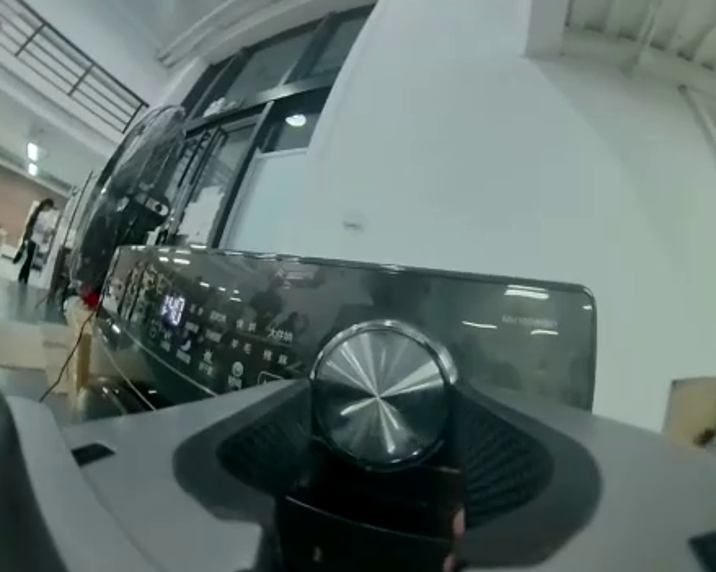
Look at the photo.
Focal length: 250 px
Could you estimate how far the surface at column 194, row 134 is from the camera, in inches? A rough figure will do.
96 in.
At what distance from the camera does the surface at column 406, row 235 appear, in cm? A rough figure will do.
93 cm.
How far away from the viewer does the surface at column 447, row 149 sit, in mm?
Roughly 924 mm.
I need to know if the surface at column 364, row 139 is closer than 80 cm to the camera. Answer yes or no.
No
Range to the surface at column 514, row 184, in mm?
It's 793 mm away.
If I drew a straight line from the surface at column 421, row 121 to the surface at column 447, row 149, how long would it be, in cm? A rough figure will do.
Straight line: 22 cm.
